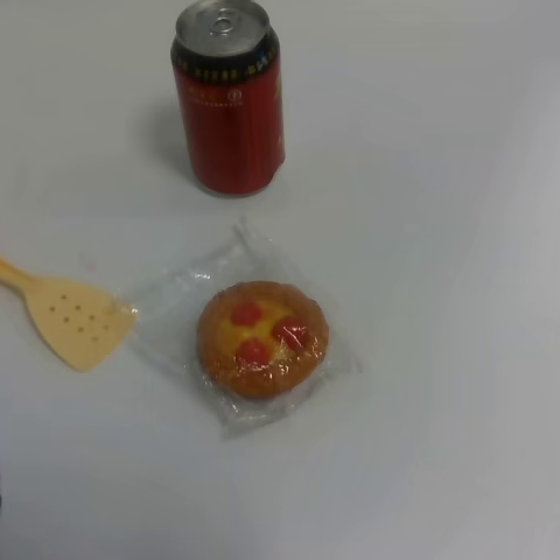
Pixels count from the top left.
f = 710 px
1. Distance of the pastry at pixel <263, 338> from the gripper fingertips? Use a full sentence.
The pastry at pixel <263, 338> sits 266 millimeters from the gripper's fingertips.
